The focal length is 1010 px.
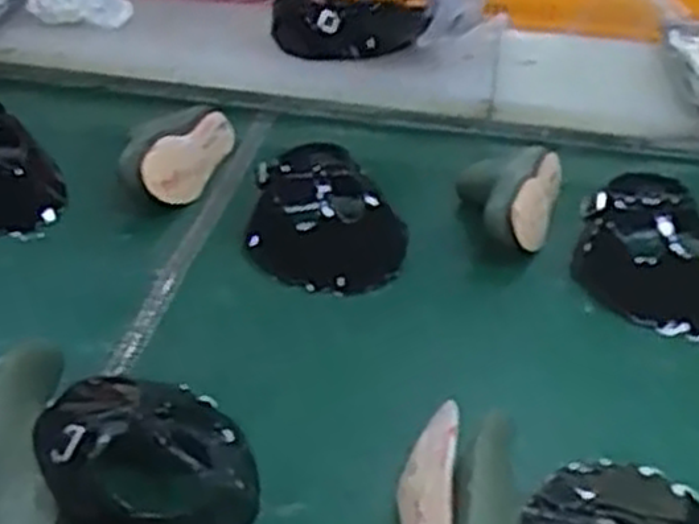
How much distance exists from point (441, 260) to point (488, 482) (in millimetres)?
373

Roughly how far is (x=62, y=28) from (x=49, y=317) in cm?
61.0

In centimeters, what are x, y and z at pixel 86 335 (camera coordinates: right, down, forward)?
(-22.1, 6.2, 83.0)

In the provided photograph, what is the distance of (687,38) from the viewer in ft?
4.094

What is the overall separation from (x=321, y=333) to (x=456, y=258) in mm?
188

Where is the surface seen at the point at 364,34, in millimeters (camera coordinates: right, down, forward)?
(15, -272, 1235)

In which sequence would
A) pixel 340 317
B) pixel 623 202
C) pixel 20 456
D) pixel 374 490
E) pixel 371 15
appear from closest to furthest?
pixel 20 456 → pixel 374 490 → pixel 340 317 → pixel 623 202 → pixel 371 15

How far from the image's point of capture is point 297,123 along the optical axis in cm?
122.3

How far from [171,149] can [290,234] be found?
0.169 metres

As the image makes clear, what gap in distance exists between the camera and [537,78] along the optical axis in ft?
4.013

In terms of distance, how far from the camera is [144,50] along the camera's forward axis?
1286mm

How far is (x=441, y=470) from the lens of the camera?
616 millimetres

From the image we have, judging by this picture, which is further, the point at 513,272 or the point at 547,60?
the point at 547,60

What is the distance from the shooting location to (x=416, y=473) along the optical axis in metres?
0.630

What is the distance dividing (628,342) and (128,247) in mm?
447

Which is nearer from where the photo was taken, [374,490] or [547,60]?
[374,490]

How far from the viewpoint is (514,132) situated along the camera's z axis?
3.855ft

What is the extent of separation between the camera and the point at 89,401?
0.651 m

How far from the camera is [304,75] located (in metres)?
1.253

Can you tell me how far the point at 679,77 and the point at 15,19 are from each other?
847 mm

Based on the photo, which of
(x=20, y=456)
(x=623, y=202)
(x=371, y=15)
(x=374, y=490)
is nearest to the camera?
(x=20, y=456)

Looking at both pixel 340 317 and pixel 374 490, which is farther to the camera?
pixel 340 317

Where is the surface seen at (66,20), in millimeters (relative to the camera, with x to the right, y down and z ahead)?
(-374, -318, 1321)
